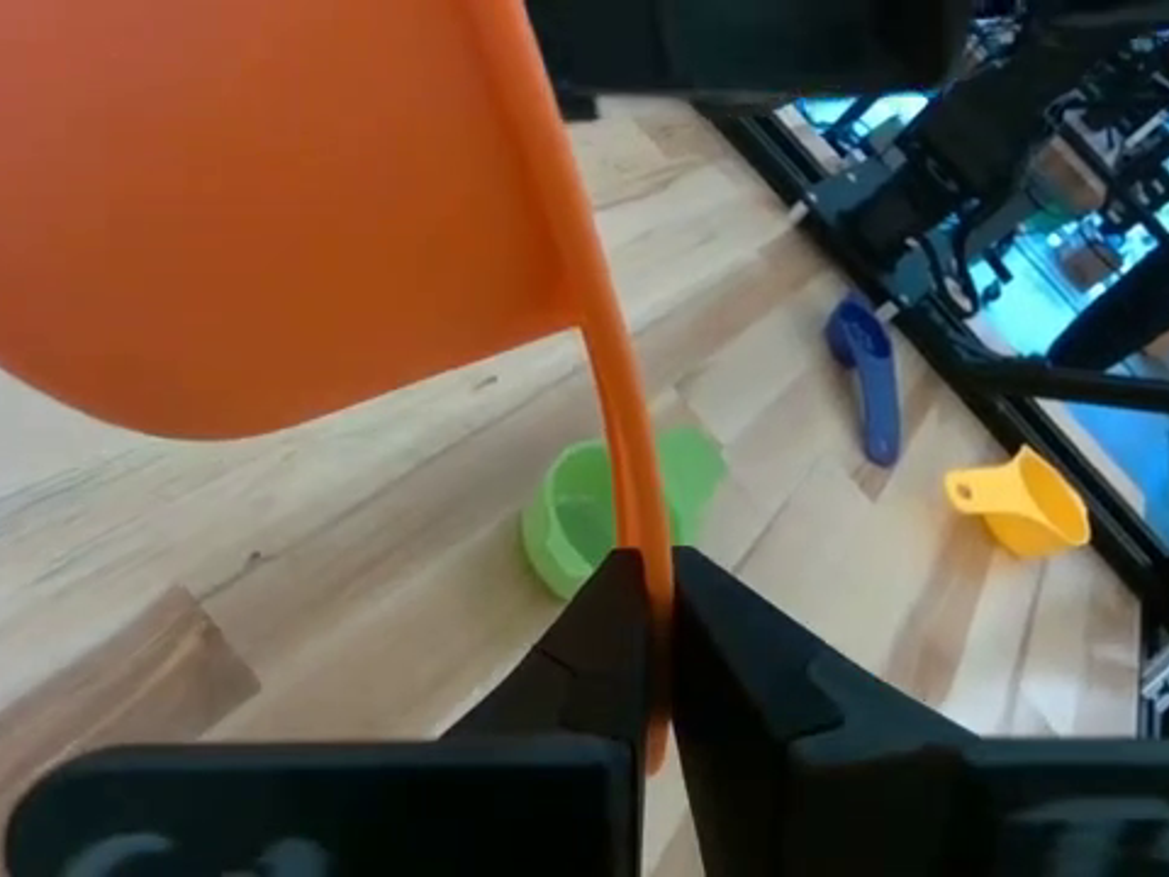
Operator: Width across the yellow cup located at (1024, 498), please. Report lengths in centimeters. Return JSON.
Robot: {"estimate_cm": 8.3}
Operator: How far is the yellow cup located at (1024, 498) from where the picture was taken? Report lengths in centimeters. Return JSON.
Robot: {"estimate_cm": 51.6}
